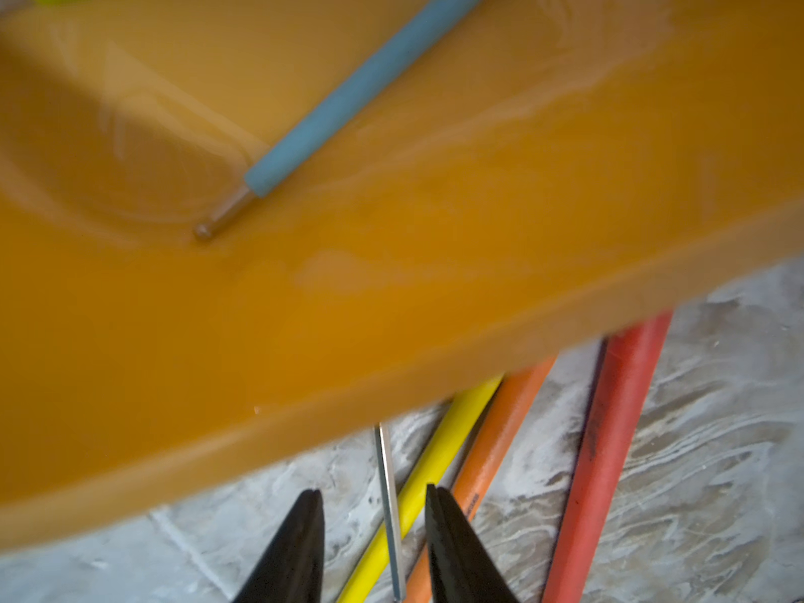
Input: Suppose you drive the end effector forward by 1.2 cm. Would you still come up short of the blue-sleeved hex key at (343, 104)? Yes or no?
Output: Yes.
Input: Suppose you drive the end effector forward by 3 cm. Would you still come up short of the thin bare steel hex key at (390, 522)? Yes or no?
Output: No.
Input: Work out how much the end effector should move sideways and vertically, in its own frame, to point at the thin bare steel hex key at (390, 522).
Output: Right by 0.5 cm and down by 3.1 cm.
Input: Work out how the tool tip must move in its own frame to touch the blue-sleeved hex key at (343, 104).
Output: Left by 0.8 cm, up by 9.3 cm and forward by 2.6 cm.
